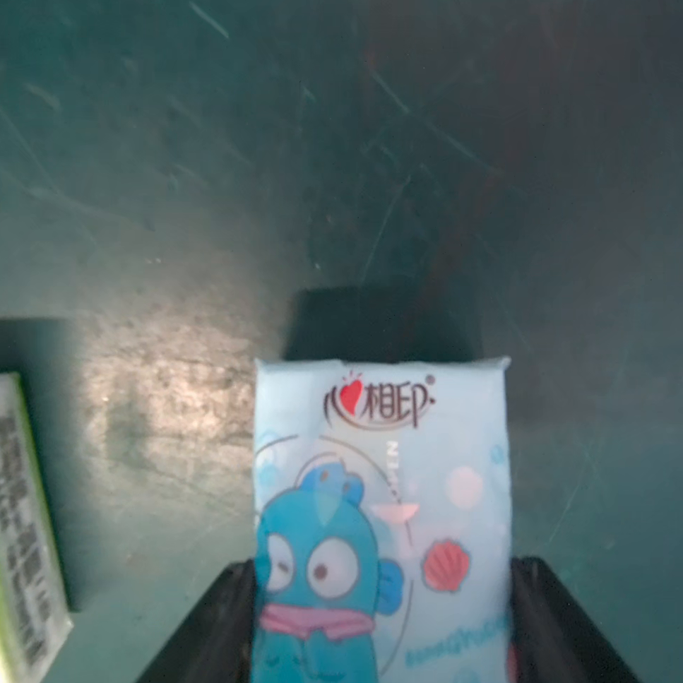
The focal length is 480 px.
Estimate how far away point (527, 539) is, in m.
0.14
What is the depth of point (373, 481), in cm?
9.4
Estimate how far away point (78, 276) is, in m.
0.11
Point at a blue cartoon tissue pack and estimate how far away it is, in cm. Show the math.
Position in the image: (381, 464)
Edge pixels: (255, 565), (508, 562)
Apparent size = √((508 - 255)² + (565 - 562)²) = 253 px
Actual size ≈ 4.8 cm
Distance = focal length · actual size / apparent size = 480 · 4.8 / 253 = 9.1 cm
